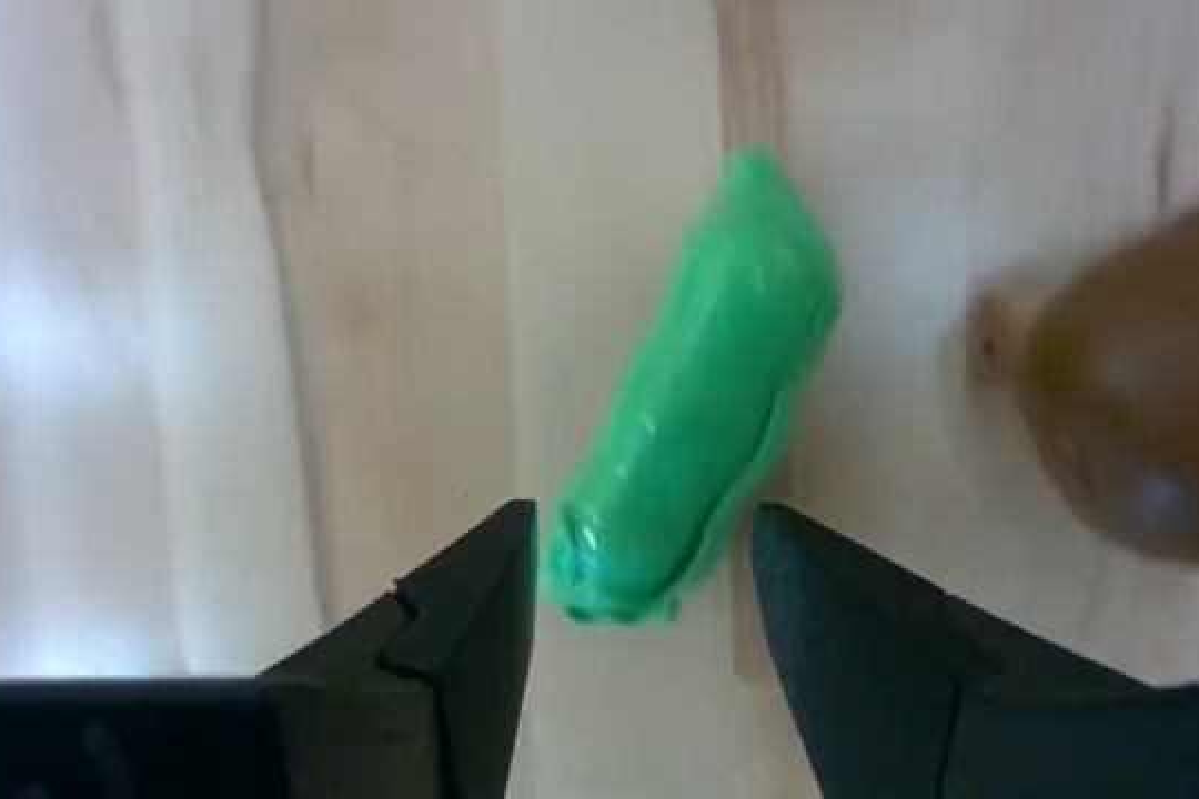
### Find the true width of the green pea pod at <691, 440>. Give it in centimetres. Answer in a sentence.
Width-wise, the green pea pod at <691, 440> comes in at 2.8 centimetres.

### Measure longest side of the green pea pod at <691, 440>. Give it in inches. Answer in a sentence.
Judging from the image, the green pea pod at <691, 440> is about 3.0 inches long.

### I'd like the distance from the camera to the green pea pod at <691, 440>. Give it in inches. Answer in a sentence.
From the viewpoint of this photo, the green pea pod at <691, 440> is 4.4 inches away.

